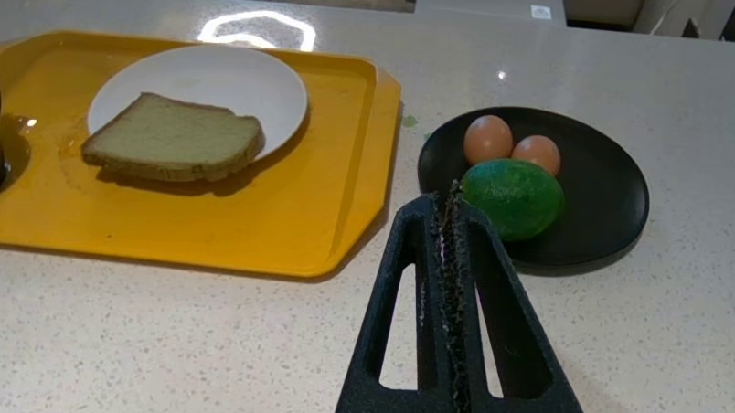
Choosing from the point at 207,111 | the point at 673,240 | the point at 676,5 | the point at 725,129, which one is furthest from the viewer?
the point at 676,5

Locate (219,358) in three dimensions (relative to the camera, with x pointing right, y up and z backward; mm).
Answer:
(-106, -109, -415)

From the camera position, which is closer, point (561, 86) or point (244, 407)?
point (244, 407)

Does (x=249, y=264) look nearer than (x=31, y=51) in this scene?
Yes

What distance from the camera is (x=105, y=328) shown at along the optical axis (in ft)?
1.412

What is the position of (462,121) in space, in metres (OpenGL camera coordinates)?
(0.094, 0.084, -0.583)

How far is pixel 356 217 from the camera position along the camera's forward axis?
479 mm

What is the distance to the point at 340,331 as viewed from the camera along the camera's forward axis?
43.3cm

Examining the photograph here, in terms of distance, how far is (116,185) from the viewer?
53.1cm

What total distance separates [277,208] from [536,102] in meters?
0.311

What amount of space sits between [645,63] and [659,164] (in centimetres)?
18.7

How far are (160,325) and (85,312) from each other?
59 millimetres

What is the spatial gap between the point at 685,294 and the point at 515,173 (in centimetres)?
17.3

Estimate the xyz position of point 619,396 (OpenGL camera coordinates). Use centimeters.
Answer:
(17.9, -13.4, -40.0)

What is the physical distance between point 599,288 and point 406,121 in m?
0.257

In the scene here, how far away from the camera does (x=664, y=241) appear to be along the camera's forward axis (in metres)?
0.502

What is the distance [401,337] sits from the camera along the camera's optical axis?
0.420 meters

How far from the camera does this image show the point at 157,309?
1.457 ft

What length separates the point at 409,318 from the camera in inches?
16.76

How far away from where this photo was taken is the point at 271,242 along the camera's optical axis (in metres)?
0.490

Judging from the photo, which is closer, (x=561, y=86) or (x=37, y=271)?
(x=37, y=271)

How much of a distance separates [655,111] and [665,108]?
0.015 metres

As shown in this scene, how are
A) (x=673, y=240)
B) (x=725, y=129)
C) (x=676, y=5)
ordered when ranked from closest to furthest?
(x=673, y=240) < (x=725, y=129) < (x=676, y=5)
